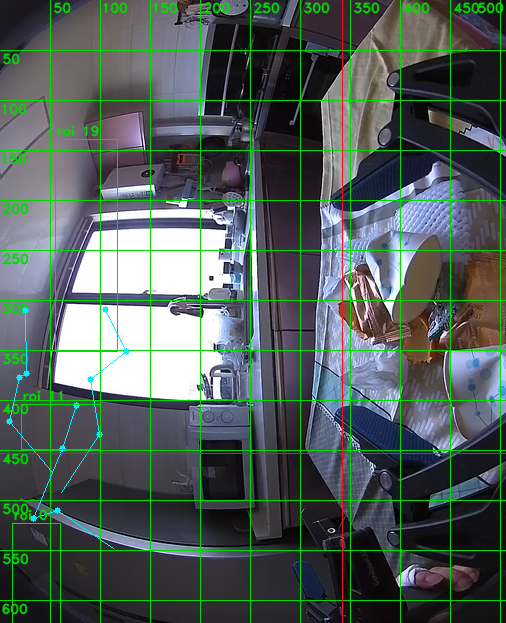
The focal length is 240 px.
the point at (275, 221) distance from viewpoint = 1052 mm.
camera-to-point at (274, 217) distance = 1065 mm.
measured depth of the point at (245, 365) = 1046 mm.
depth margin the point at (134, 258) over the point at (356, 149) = 1273 mm.
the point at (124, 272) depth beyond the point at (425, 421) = 1353 mm.
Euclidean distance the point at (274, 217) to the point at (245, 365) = 689 mm.
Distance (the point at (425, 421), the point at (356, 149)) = 451 mm.
